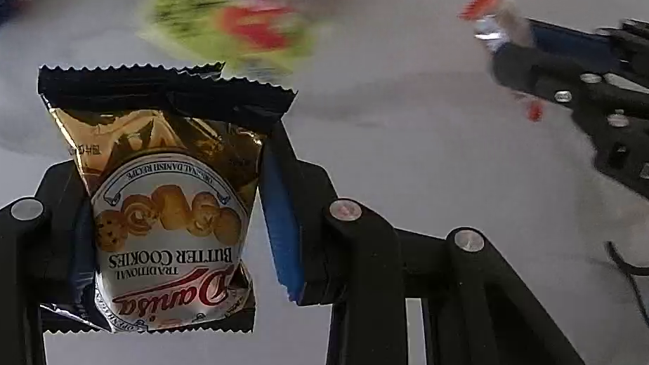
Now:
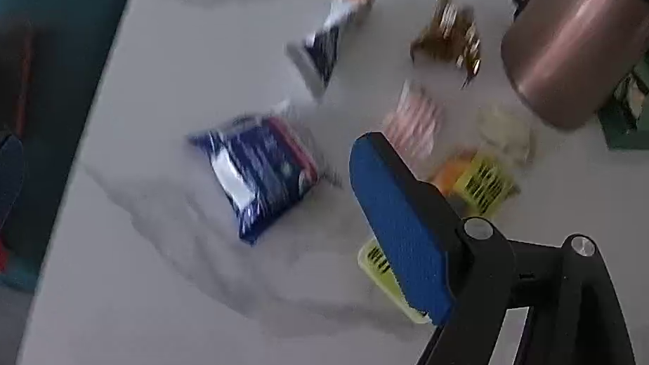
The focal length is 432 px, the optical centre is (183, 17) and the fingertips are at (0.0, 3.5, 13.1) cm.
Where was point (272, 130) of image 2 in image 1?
out of view
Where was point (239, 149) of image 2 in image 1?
out of view
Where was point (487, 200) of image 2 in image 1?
out of view
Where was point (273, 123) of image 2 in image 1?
out of view
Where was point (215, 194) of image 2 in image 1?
out of view
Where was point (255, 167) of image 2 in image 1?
out of view
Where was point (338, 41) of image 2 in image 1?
out of view
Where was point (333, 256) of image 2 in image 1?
[117, 36]
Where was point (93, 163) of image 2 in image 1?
out of view
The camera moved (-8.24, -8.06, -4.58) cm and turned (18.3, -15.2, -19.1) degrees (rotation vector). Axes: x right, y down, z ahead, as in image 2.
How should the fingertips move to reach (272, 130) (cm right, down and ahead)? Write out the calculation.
Match in image 1: out of view, so can't triangulate
Estimated depth ~ 25.6 cm
Right of the camera ~ 5.5 cm
Down from the camera ~ 7.0 cm
From the fingertips = (right, down, depth) - fingertips = (5.5, 7.0, 25.6) - (0.0, 3.5, 13.1) = (5.5, 3.5, 12.5) cm
Between the fingers? no
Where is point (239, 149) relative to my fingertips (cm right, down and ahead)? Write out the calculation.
Match in image 1: out of view, so can't triangulate
Estimated depth ~ 24.8 cm
Right of the camera ~ 3.4 cm
Down from the camera ~ 7.9 cm
From the fingertips = (right, down, depth) - fingertips = (3.4, 7.9, 24.8) - (0.0, 3.5, 13.1) = (3.4, 4.4, 11.7) cm
Between the fingers? no
